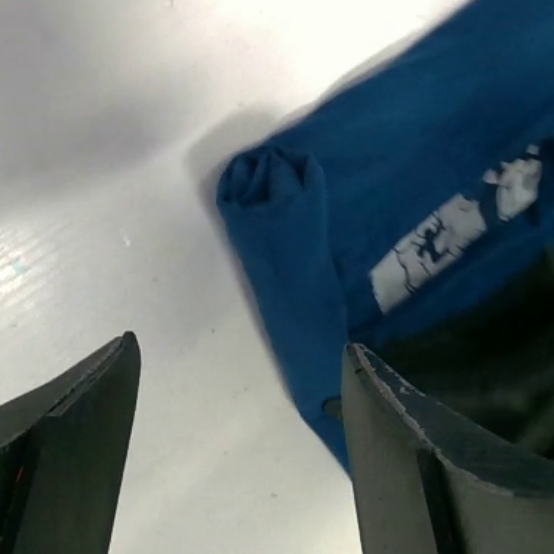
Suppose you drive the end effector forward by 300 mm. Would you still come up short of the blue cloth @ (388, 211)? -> nope
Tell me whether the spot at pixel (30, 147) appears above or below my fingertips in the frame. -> In the frame, the spot at pixel (30, 147) is above the fingertips.
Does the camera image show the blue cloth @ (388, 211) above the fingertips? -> Yep.
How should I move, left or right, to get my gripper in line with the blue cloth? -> Right, judging by the image.
